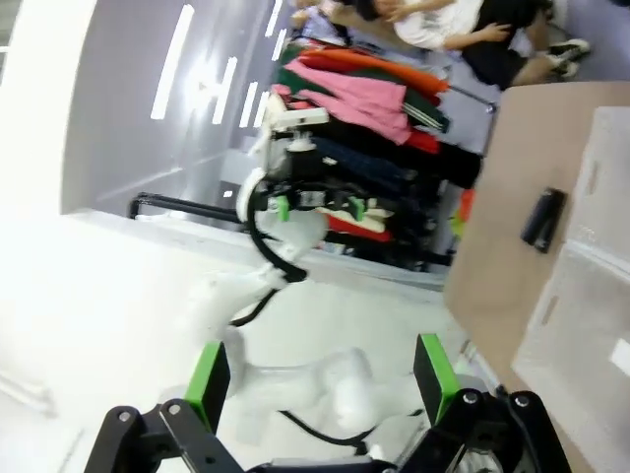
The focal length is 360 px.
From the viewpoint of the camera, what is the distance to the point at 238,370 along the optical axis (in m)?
0.76

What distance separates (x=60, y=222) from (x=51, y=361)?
1.04 m

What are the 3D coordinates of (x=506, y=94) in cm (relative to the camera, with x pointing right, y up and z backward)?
(47.7, 37.4, -75.2)

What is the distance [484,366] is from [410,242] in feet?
7.43

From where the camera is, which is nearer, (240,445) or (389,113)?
(389,113)

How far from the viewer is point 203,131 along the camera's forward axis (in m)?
4.30

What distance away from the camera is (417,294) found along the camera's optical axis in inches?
80.82

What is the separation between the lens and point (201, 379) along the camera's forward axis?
11.0 centimetres

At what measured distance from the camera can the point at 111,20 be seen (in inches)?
67.13

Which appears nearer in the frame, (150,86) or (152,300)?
(152,300)

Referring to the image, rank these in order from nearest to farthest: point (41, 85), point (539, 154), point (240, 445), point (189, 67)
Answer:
point (539, 154)
point (41, 85)
point (240, 445)
point (189, 67)

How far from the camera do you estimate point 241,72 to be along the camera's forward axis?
5.15 meters

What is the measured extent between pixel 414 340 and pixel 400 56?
3200 millimetres

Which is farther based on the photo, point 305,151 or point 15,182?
point 15,182

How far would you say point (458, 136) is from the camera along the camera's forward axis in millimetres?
2710

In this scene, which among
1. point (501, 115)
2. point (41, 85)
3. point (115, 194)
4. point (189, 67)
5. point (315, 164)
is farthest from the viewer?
point (189, 67)

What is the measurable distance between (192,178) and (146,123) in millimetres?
1664

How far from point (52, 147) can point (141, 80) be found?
1.07 m

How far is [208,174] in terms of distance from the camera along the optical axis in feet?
16.33

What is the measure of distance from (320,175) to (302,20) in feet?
15.97

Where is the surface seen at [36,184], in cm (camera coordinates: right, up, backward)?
(-170.5, 35.6, -167.8)

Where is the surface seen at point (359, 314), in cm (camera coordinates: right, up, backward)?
(24.1, -39.7, -194.1)

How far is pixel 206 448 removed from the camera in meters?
0.08
